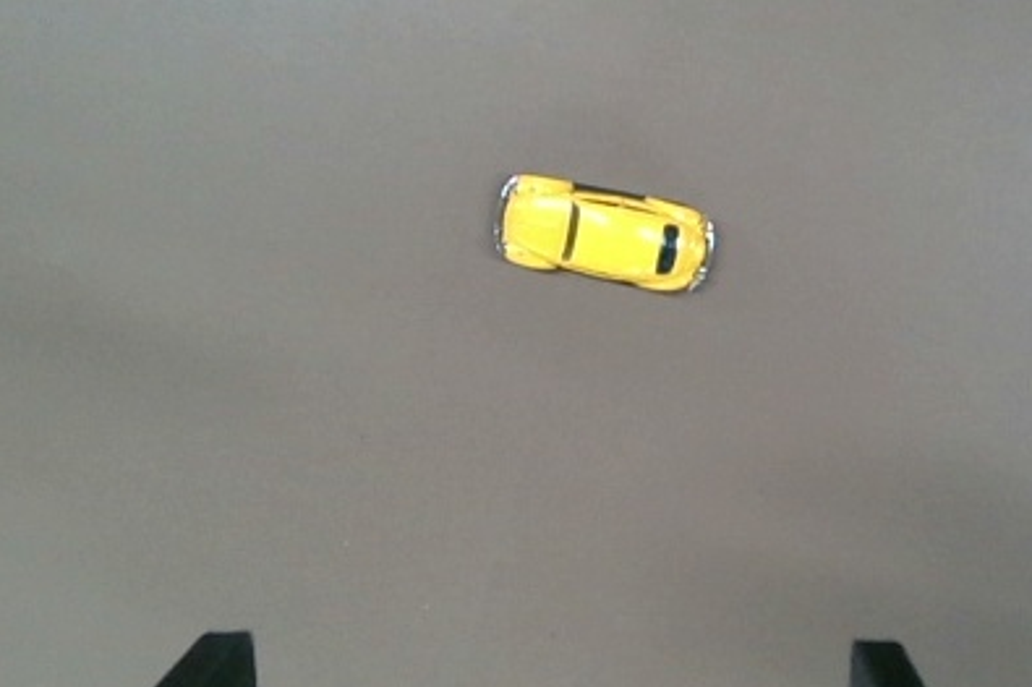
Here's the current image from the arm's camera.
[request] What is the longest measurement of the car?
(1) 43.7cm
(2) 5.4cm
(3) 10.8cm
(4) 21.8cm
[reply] 3
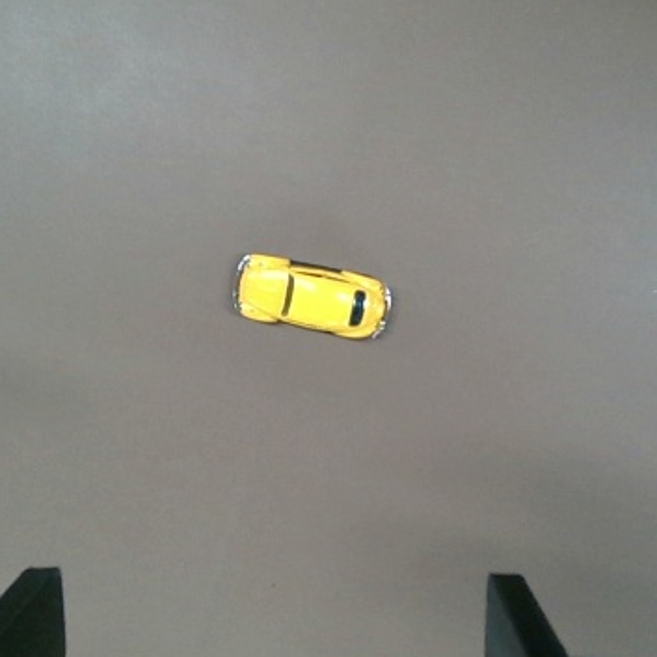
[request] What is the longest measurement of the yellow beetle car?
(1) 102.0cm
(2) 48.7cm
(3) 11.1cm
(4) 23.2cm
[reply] 3
